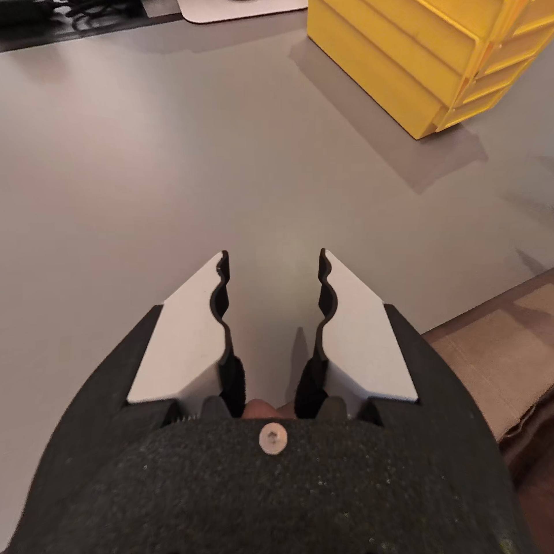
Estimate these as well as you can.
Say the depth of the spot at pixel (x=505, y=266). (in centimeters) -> The spot at pixel (x=505, y=266) sits about 23.6 centimeters away.
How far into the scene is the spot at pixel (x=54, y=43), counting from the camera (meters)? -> Roughly 0.348 meters from the viewpoint.
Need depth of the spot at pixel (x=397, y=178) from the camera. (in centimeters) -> 27.3 centimeters from the camera.
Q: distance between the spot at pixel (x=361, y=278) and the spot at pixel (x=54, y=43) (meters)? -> It's about 0.557 meters.
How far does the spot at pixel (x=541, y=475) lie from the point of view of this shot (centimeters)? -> About 19.2 centimeters from the camera.
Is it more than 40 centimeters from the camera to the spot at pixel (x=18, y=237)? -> no
